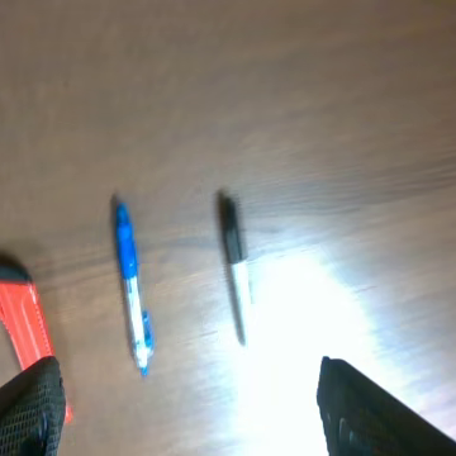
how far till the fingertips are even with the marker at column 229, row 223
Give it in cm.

Roughly 22.0 centimetres

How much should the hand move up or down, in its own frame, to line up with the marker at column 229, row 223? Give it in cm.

Down: 5.9 centimetres

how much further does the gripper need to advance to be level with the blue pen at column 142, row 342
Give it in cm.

Roughly 18.8 centimetres

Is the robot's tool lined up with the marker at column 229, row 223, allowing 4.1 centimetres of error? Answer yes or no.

No

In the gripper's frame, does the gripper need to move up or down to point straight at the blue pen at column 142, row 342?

Down

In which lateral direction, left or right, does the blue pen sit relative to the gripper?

Left

